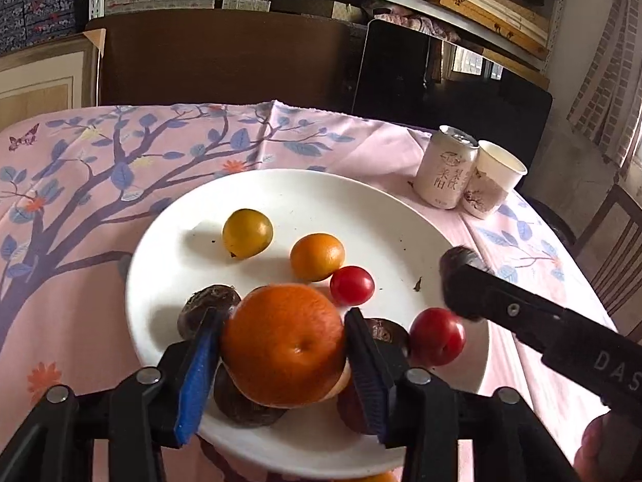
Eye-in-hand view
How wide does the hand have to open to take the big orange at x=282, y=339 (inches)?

Best guess: 1.6 inches.

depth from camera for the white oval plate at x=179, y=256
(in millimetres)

The camera is 223 millimetres from the white oval plate at x=179, y=256.

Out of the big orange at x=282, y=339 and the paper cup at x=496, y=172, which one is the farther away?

The paper cup is the farther one.

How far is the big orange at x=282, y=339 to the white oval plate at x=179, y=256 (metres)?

About 0.150 metres.

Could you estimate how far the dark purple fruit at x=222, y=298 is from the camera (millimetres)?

169 millimetres, roughly.

